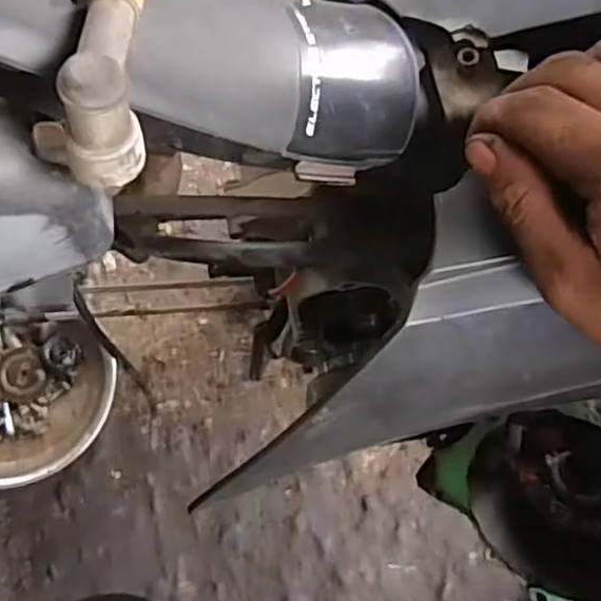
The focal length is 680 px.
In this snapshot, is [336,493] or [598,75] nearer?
[598,75]

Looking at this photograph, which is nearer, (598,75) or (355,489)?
(598,75)

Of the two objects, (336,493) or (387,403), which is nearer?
(387,403)

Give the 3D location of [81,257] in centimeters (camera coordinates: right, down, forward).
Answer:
(-8.4, -1.7, 25.8)

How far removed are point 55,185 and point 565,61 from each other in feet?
0.603

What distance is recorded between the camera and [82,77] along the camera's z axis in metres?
0.177

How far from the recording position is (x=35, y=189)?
216 mm

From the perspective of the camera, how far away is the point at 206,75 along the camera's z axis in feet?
0.774

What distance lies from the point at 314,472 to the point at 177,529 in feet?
0.508

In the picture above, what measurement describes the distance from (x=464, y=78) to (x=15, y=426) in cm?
62.3

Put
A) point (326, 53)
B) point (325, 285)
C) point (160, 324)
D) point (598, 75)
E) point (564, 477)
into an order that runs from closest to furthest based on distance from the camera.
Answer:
point (598, 75)
point (326, 53)
point (325, 285)
point (564, 477)
point (160, 324)

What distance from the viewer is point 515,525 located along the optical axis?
48.6 cm

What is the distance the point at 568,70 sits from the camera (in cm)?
23.9

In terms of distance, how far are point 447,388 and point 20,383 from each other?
1.913ft

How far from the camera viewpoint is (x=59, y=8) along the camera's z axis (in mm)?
193

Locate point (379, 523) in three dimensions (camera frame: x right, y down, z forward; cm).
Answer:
(8.2, 23.4, 75.3)

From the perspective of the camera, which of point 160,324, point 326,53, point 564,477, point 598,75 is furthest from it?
point 160,324

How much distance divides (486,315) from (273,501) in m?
0.518

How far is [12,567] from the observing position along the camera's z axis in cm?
71.5

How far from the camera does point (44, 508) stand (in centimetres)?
72.4

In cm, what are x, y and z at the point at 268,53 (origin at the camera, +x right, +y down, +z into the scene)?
(-1.3, -9.7, 26.2)

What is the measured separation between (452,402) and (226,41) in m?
0.179

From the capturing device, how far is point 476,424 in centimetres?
45.1
